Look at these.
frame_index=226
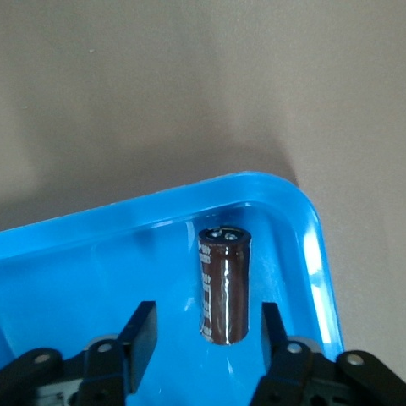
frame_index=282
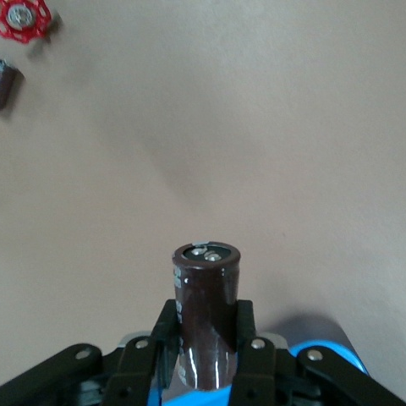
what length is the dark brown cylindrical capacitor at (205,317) 0.065 metres
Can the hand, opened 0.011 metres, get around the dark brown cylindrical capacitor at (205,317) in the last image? no
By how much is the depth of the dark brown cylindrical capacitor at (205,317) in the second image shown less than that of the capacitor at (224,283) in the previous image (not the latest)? 0.034 metres
